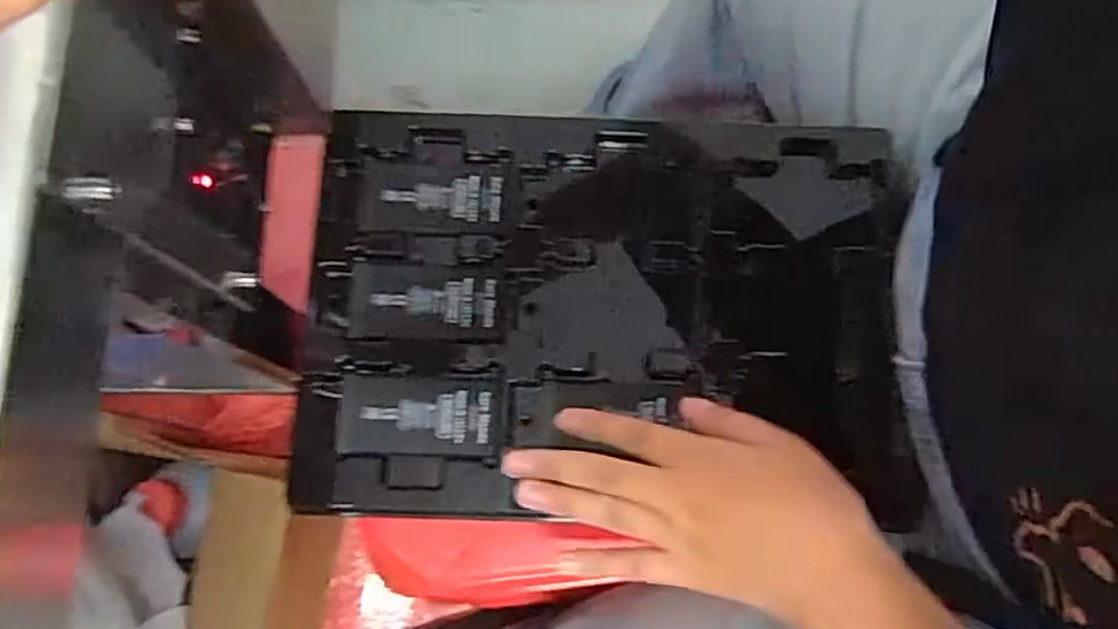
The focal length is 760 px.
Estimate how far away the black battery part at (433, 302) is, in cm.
42.0
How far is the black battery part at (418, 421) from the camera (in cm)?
40.6
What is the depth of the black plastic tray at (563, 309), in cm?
41.9
